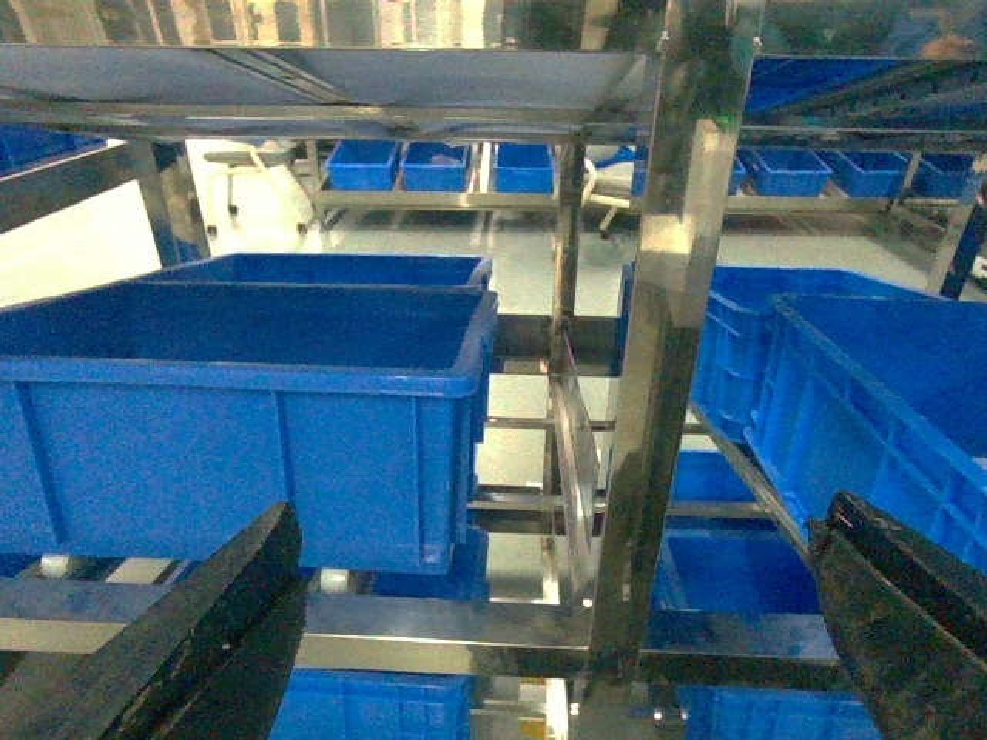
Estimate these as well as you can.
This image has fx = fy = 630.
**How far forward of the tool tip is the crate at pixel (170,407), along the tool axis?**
Close to 30.4 cm.

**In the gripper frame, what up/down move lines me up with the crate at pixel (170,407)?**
You'd move 17.3 cm down.

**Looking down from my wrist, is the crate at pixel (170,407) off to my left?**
yes

